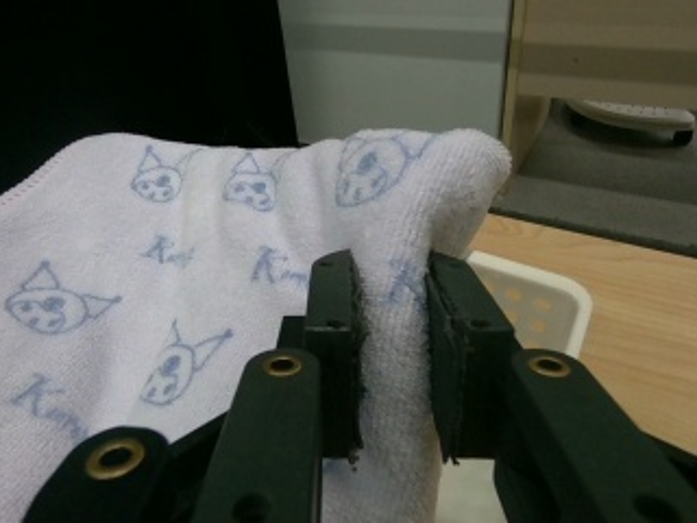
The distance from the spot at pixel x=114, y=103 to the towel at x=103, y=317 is 964 mm.
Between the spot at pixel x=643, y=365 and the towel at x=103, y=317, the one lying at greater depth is the spot at pixel x=643, y=365.
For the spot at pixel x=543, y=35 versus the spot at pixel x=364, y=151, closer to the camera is the spot at pixel x=364, y=151.
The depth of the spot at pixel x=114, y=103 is 925 mm.
